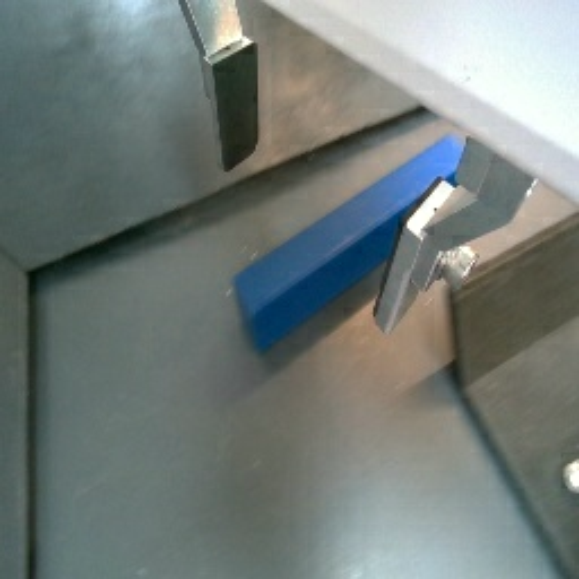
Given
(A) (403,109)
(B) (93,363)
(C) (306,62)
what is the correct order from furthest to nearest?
(A) (403,109)
(C) (306,62)
(B) (93,363)

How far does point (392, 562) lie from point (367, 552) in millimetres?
11

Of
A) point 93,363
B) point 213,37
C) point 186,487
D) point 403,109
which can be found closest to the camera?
point 213,37

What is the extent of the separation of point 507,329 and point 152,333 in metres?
0.189

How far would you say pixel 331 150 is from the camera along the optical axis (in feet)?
0.863

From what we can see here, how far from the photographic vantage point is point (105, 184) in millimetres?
218

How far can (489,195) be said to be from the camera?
91mm

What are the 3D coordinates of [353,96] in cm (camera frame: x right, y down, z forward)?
(5.1, -10.5, 25.2)

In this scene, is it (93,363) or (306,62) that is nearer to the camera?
(93,363)

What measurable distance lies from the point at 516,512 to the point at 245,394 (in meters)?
0.131

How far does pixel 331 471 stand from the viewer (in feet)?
0.546

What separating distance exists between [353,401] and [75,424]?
5.64 inches

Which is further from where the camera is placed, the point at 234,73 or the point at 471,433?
the point at 471,433

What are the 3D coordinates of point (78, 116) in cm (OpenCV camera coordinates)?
(-12.3, -7.9, 21.0)

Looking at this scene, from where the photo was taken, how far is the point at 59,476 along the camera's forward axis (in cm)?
17.0

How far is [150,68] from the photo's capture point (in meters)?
0.217

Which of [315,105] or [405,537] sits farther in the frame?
[315,105]

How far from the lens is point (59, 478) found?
6.68 inches

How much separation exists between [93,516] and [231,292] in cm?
10.9

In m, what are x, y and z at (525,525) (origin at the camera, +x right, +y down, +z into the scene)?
(0.107, 0.077, 0.154)

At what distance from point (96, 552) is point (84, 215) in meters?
0.142

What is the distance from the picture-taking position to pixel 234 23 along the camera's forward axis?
14.8cm

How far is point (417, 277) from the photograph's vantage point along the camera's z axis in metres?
0.114
